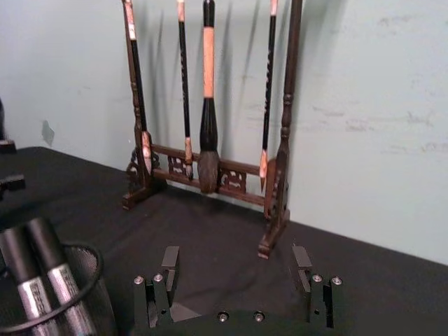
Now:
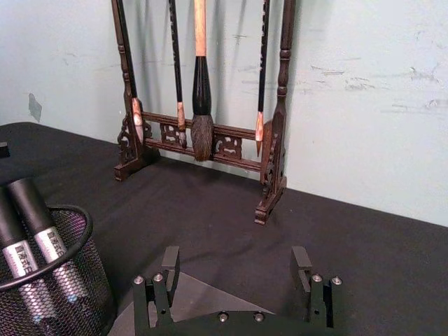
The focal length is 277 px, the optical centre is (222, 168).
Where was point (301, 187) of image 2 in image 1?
[304, 220]
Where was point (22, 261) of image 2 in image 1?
[35, 298]
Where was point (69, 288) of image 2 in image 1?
[78, 326]
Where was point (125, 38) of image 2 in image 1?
[138, 77]
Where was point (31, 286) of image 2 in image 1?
[43, 326]
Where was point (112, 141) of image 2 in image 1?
[120, 168]
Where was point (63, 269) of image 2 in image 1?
[74, 308]
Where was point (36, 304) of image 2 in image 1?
out of view
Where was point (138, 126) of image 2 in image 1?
[146, 158]
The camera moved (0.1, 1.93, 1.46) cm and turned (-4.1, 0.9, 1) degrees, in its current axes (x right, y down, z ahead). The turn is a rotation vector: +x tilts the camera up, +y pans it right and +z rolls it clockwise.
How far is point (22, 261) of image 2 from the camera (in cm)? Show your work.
Match in image 1: (35, 298)
Lens distortion: small
Corrected for the turn = (35, 298) rotated by (4.1, -0.9, -1) degrees = (37, 279)
Disparity in y = 279 - 261 = 18 px
Pixels from centre = 279 - 168 = 111 px
Depth = (focal length × move down - pixels from centre × move ahead) / disparity = (277 × 1.93 - 111 × 1.46) / 18 = (534.61 - 162.06) / 18 = 372.55 / 18 = 20.7 cm
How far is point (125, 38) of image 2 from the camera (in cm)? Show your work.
Match in image 1: (138, 77)
Lens distortion: small
Corrected for the turn = (138, 77) rotated by (4.1, -0.9, -1) degrees = (129, 56)
Disparity in y = 56 - 38 = 18 px
Pixels from centre = 56 - 168 = -112 px
Depth = (focal length × move down - pixels from centre × move ahead) / disparity = (277 × 1.93 - (-112) × 1.46) / 18 = (534.61 - (-163.52)) / 18 = 698.13 / 18 = 38.8 cm
